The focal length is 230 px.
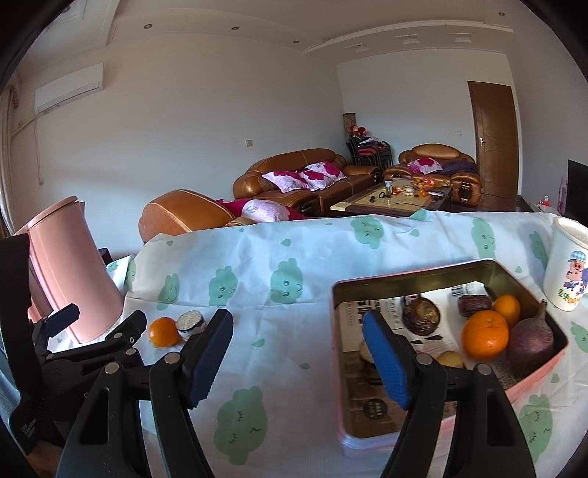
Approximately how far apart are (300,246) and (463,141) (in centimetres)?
430.6

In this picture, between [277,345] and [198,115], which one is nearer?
[277,345]

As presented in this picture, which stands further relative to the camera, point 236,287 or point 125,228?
point 125,228

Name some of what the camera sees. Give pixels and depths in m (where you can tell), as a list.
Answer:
- coffee table (397, 199): 1.646 m
- cartoon mug (568, 272)
- door (494, 136)

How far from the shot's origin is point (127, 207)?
170.8 centimetres

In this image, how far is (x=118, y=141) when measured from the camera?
4.760ft

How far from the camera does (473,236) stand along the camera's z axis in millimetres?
242

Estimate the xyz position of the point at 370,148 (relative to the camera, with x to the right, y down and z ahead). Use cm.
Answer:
(129.5, -182.5, 348.3)

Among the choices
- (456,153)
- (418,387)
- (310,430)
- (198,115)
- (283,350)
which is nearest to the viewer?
(418,387)

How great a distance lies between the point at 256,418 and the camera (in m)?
0.139

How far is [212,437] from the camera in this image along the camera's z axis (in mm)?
123

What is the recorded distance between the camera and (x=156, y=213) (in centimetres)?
120.5

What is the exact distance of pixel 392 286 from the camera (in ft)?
0.701

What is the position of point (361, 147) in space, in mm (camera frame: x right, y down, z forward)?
(1164, -1890, 3601)

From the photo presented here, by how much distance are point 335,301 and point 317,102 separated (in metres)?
4.153

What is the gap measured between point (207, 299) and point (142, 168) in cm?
219.4

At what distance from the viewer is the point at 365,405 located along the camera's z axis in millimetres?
135

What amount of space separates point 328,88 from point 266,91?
5.348ft
